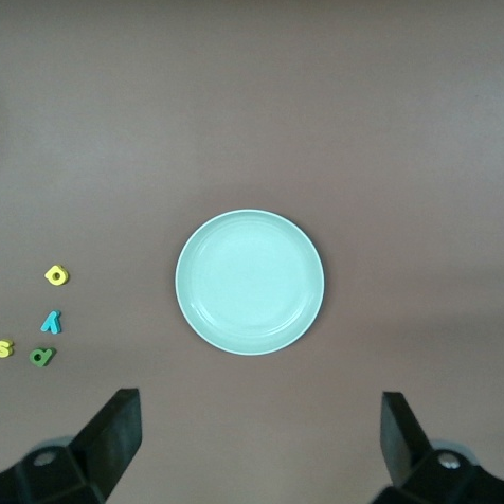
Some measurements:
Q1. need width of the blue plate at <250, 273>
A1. 7.8 in

